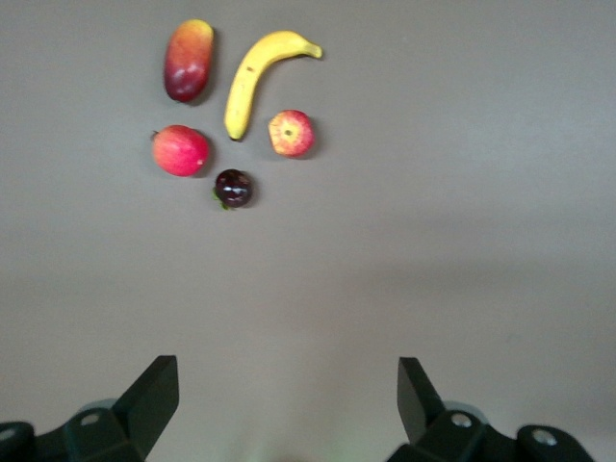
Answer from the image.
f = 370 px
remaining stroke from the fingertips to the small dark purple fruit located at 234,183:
41 cm
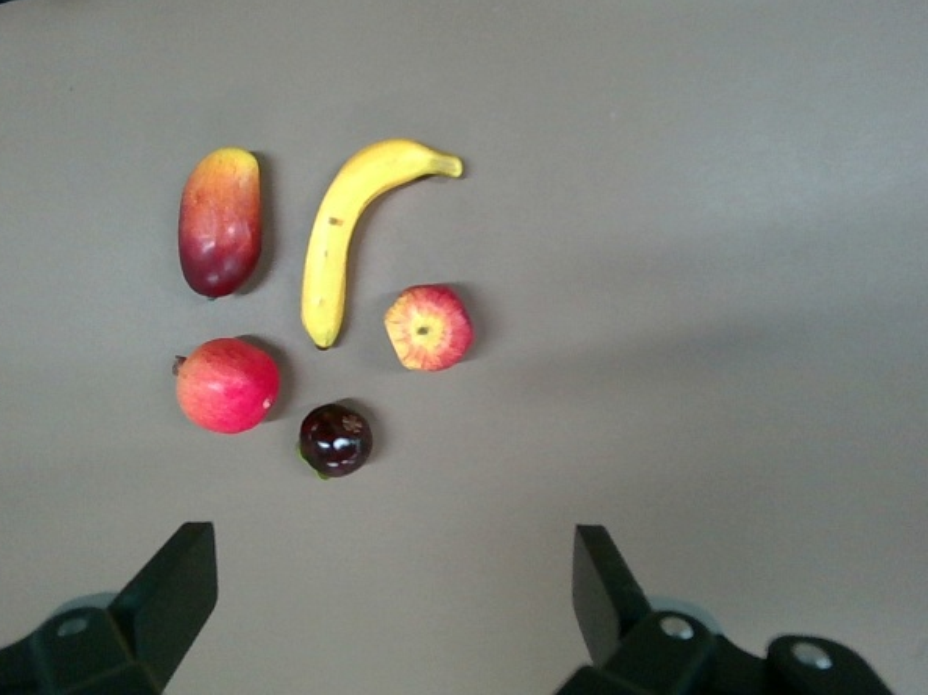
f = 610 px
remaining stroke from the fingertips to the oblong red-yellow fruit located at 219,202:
32 cm
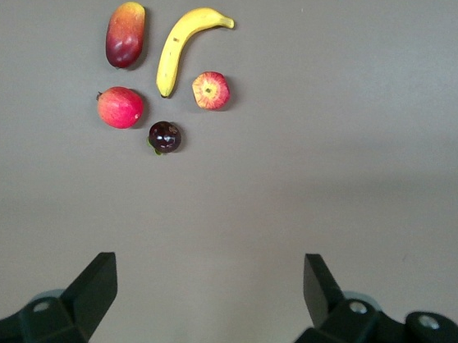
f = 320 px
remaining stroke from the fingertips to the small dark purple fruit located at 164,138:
42 cm
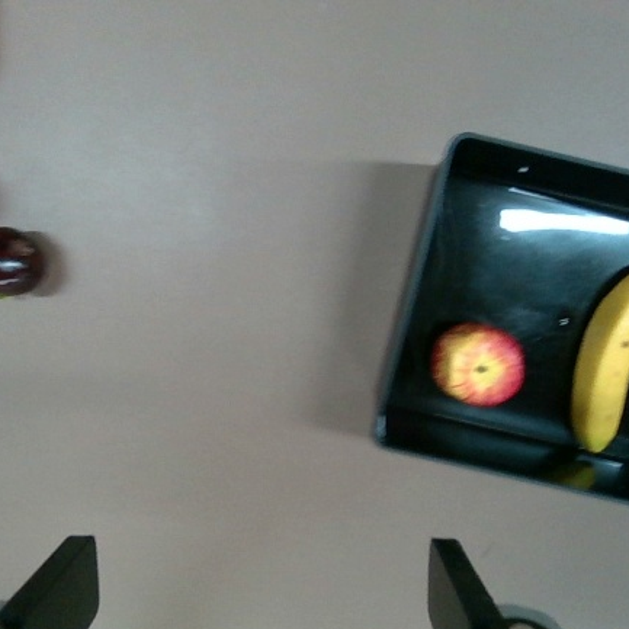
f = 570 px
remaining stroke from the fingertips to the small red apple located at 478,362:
30 cm
